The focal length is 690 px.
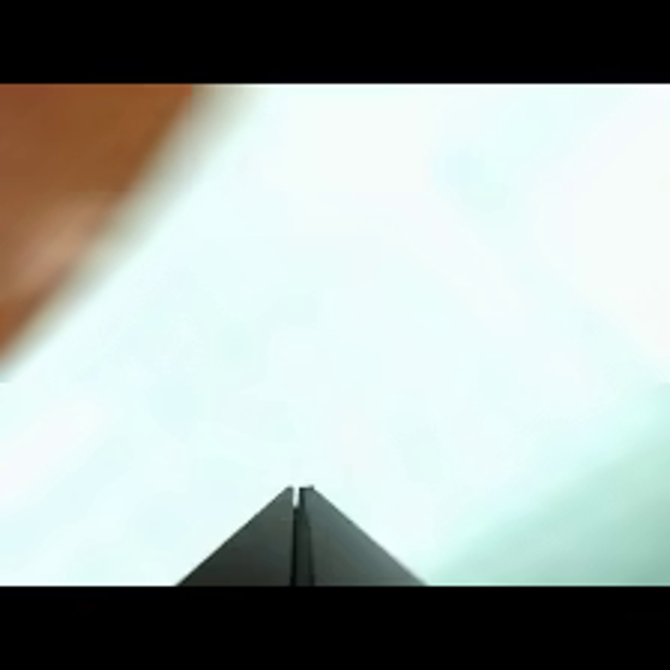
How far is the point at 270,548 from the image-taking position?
0.149 meters

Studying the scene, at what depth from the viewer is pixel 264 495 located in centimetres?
55.5

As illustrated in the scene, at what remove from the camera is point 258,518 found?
0.169m

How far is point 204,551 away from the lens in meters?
0.568

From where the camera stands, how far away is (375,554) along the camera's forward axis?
14.5 cm

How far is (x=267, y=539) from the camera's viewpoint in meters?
0.154

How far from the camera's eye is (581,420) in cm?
47.1

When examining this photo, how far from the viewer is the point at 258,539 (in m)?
0.153
